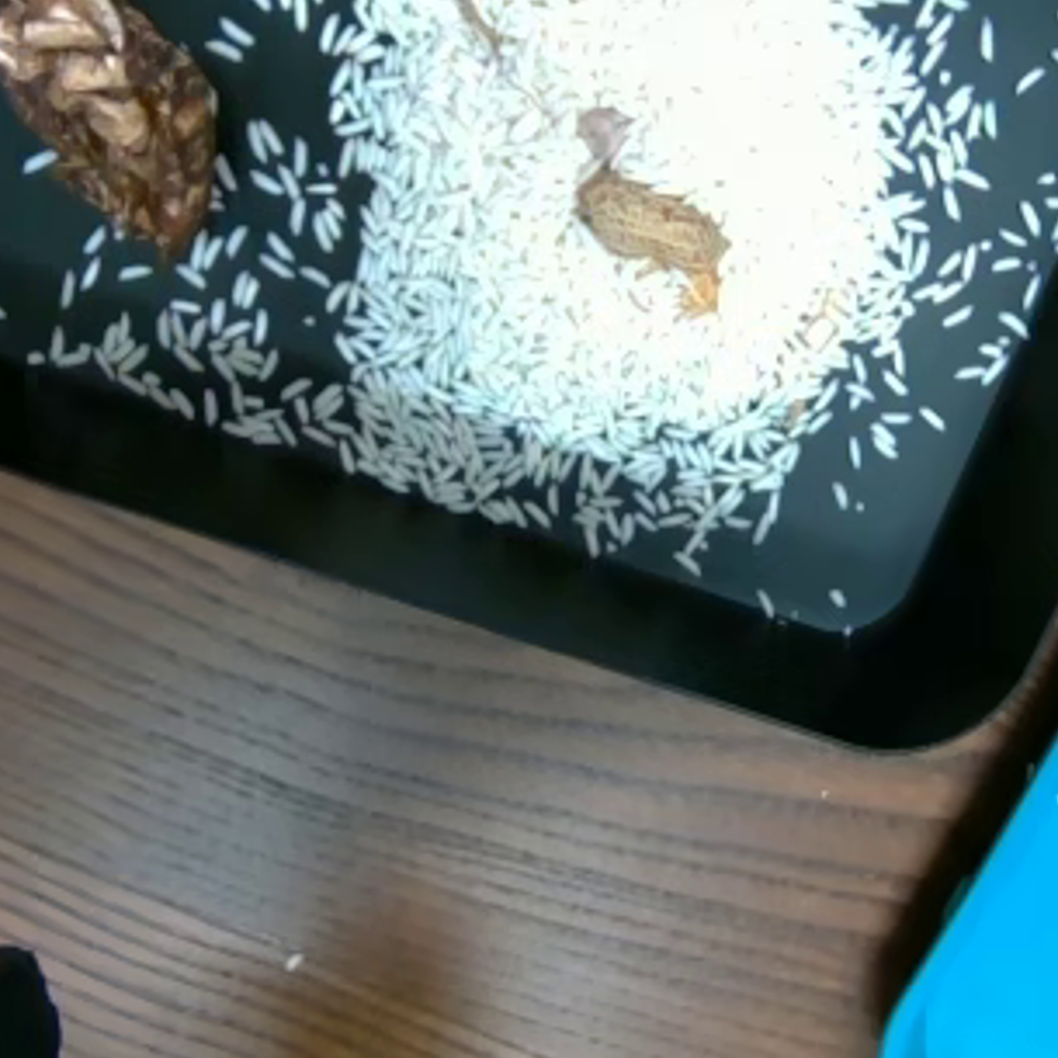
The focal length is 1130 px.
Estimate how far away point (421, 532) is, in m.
0.22
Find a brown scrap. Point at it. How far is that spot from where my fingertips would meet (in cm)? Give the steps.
Where the fingertips would meet: pixel (586, 1012), depth ≈ 9.5 cm
Brown scrap: pixel (112, 91), depth ≈ 18.2 cm
Forward = object depth - fingertip depth = 18.2 - 9.5 = 8.7 cm
Right of the fingertips ≈ -7.8 cm
Down from the fingertips ≈ -11.9 cm
Straight-line distance = sqrt(forward^2 + right^2 + down^2) = sqrt(8.7^2 + (-7.8)^2 + (-11.9)^2) = 16.7 cm
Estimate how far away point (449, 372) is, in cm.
22.1
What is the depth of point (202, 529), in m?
0.19
